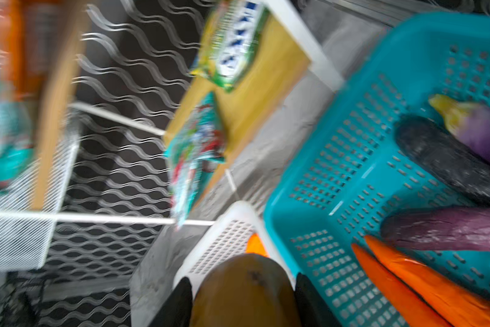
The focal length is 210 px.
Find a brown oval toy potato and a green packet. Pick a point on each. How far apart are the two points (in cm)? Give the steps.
Brown oval toy potato: pixel (244, 318), depth ≈ 7.2 cm
Green packet: pixel (236, 20), depth ≈ 25.1 cm
Offset in the image plane ≈ 22.1 cm
Depth offset = 25.1 − 7.2 = 17.9 cm
Total distance = √(offset in the image plane² + depth offset²) = √(22.1² + 17.9²) = 28.4 cm
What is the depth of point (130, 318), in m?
0.86
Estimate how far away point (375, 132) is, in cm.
25.7
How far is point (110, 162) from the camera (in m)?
0.55
